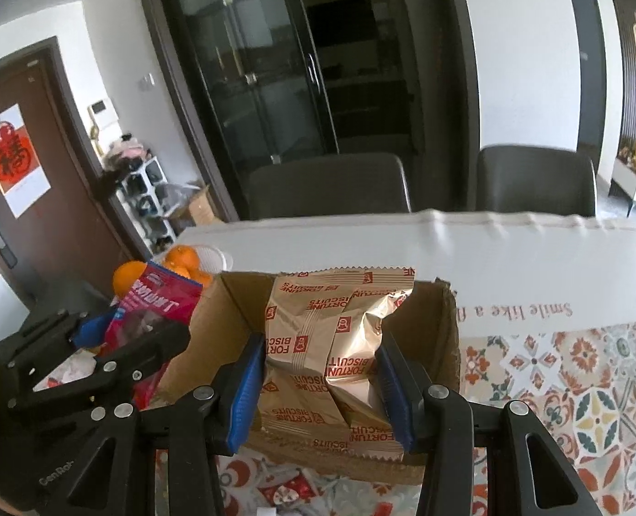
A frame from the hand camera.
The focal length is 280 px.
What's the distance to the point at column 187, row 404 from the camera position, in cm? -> 6.8
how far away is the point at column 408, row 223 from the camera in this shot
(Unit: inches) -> 21.1
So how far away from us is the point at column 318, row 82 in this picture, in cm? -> 119.5
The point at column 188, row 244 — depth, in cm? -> 67.7
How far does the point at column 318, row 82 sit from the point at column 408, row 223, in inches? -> 41.2
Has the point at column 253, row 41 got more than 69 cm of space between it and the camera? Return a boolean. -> true
